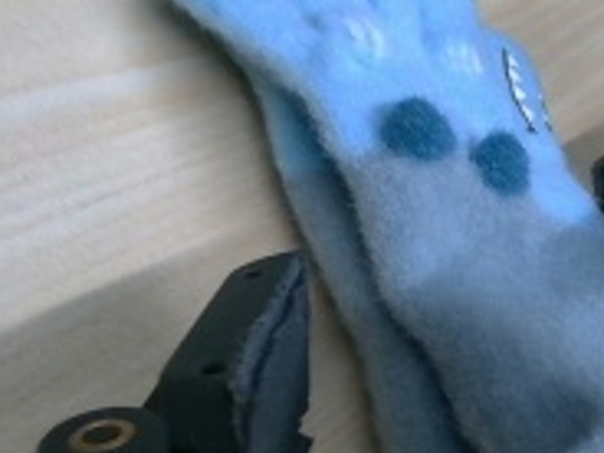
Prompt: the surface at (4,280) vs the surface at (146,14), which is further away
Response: Of the surface at (4,280) and the surface at (146,14), the more distant from the viewpoint is the surface at (146,14).

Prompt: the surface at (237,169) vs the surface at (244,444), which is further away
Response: Of the surface at (237,169) and the surface at (244,444), the more distant from the viewpoint is the surface at (237,169).

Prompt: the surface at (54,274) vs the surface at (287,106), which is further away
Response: Of the surface at (54,274) and the surface at (287,106), the more distant from the viewpoint is the surface at (287,106).

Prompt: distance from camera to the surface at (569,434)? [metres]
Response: The surface at (569,434) sits 0.11 meters from the camera.

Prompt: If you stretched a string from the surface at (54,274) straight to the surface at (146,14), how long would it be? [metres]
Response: The Euclidean distance from the surface at (54,274) to the surface at (146,14) measures 0.05 meters.

